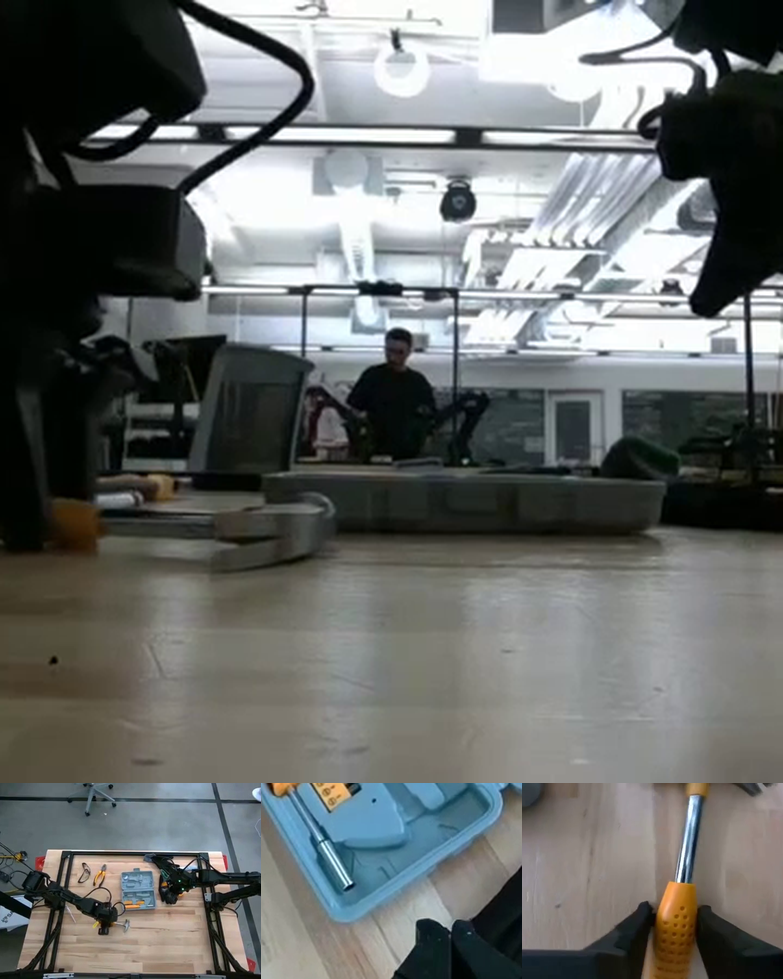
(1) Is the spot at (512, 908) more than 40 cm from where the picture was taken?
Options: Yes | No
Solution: No
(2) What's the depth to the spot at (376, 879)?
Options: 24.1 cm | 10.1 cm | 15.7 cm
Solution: 24.1 cm
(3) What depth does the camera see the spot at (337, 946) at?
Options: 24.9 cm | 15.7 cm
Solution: 24.9 cm
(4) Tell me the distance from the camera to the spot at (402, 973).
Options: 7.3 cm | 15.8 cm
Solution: 7.3 cm
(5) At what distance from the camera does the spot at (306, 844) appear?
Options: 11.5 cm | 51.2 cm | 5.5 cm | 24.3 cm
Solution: 24.3 cm
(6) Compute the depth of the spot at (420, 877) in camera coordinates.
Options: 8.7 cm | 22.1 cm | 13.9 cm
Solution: 22.1 cm
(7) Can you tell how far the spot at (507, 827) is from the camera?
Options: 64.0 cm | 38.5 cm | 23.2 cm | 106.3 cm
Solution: 23.2 cm
